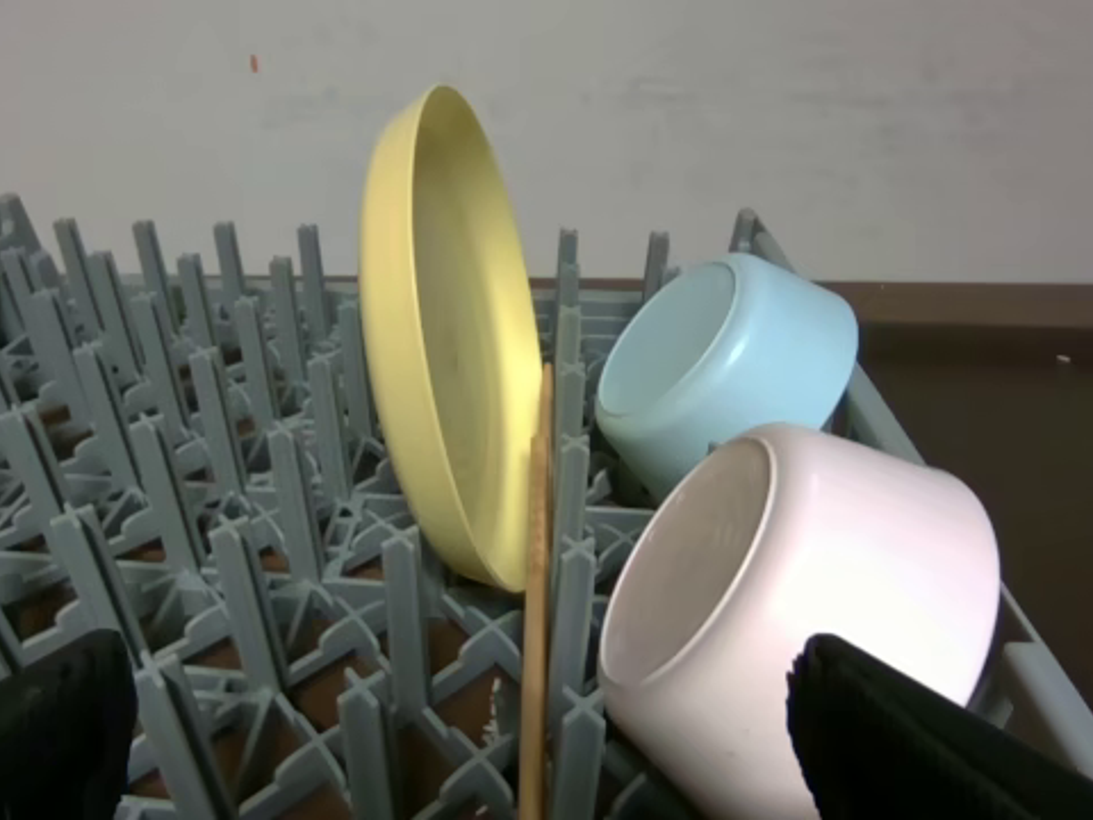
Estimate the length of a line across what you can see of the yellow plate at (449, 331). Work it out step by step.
True span ≈ 14.9 cm
Edges: (409, 108), (495, 583)
Apparent span = √((495 - 409)² + (583 - 108)²) = 483 px
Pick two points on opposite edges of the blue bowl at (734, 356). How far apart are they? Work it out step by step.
True span ≈ 10.9 cm
Edges: (598, 418), (846, 304)
Apparent span = √((846 - 598)² + (418 - 304)²) = 273 px
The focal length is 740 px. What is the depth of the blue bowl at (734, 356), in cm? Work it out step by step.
Depth = focal length × true span / apparent span = 740 × 10.9 / 273 = 29.5 cm
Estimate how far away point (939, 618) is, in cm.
15.9
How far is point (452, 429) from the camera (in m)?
0.288
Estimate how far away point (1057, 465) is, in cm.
39.2
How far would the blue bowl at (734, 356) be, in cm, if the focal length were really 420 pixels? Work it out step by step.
Depth = focal length × true span / apparent span = 420 × 10.9 / 273 = 16.8 cm
